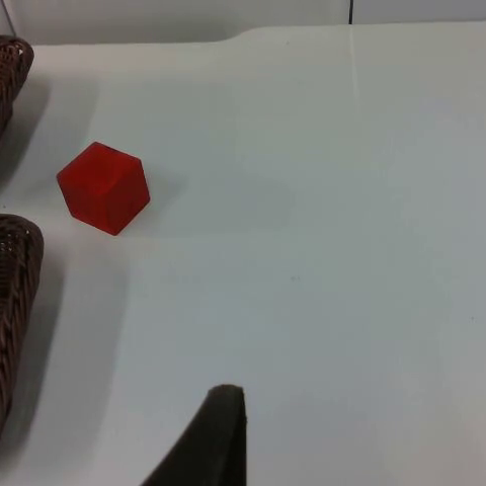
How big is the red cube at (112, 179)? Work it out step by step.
Actual size ≈ 7.5 cm
Endpoints: (74, 217), (135, 157)
Size in pixels = √((135 − 74)² + (217 − 157)²) = 86 px
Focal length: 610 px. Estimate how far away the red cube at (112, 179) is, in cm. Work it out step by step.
Distance from the camera = focal length × actual size / size in pixels = 610 × 7.5 / 86 = 53.2 cm
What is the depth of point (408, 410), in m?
0.414
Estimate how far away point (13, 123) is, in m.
0.626
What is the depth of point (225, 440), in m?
0.093
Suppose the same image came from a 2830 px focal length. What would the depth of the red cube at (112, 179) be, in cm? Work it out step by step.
Distance from the camera = focal length × actual size / size in pixels = 2830 × 7.5 / 86 = 246.8 cm
